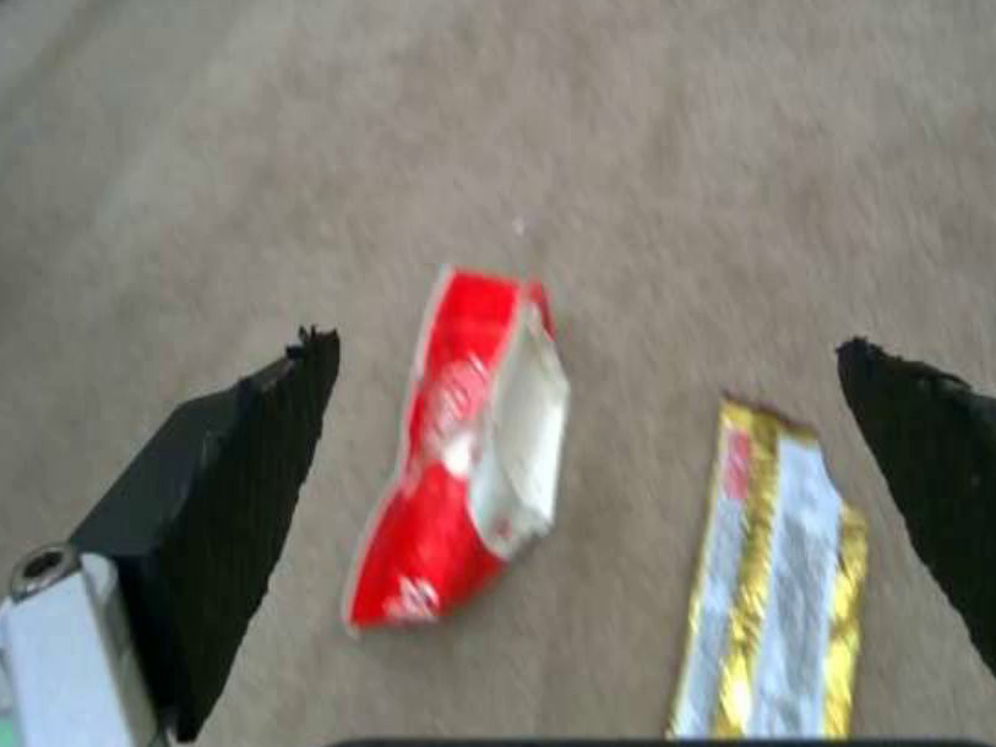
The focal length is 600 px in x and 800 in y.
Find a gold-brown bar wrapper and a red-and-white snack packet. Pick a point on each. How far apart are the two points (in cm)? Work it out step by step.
Gold-brown bar wrapper: pixel (767, 596), depth ≈ 27.3 cm
Red-and-white snack packet: pixel (455, 461), depth ≈ 29.5 cm
Gap across the image ≈ 15.3 cm
Depth gap = 29.5 - 27.3 = 2.2 cm
Distance = √(gap across the image² + depth gap²) = √(15.3² + 2.2²) = 15.5 cm
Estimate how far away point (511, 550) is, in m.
0.295
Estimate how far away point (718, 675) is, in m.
0.261
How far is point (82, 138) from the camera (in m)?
0.525
